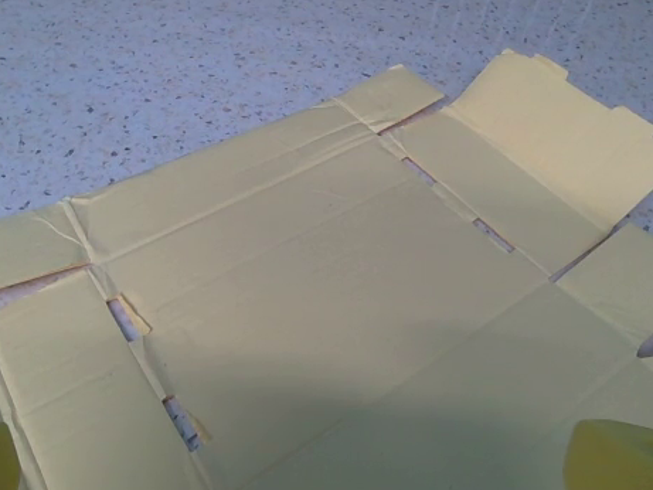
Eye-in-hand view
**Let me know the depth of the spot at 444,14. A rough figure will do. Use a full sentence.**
Looking through the camera, the spot at 444,14 is about 35cm away.

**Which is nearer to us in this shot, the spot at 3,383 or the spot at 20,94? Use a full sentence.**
Comparing how far the spot at 3,383 and the spot at 20,94 are from the camera, the nearer is the spot at 3,383.

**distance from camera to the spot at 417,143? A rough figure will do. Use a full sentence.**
Relative to the camera, the spot at 417,143 sits at a depth of 27cm.

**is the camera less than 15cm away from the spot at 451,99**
No

